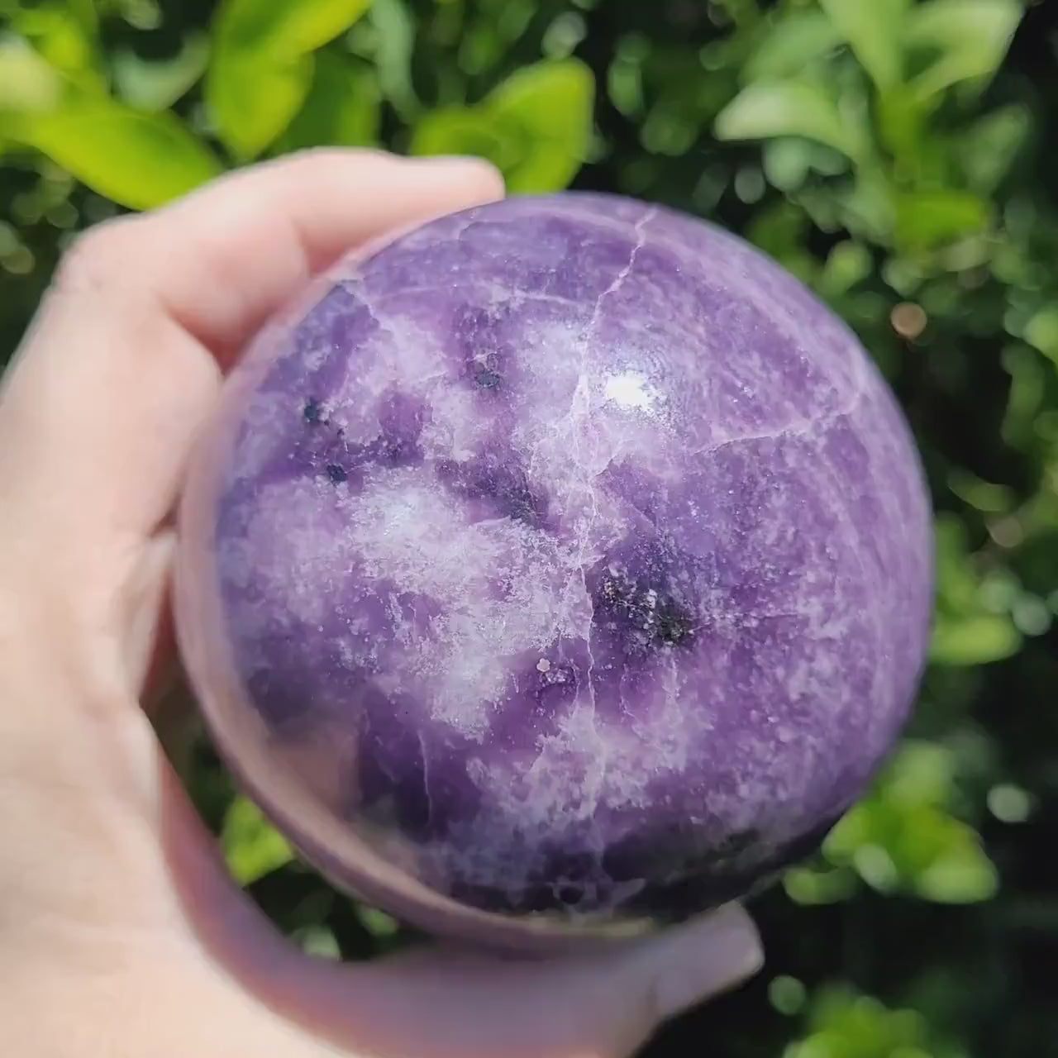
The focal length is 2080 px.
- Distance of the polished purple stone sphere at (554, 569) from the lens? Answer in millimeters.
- It's roughly 245 millimeters from the lens.
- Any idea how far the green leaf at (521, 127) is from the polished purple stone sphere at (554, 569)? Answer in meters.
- Somewhere around 0.099 meters.
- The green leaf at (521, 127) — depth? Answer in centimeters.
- Approximately 31.9 centimeters.
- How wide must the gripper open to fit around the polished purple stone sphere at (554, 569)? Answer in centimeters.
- Somewhere near 8.8 centimeters.
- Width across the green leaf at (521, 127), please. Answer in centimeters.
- Somewhere near 1.8 centimeters.
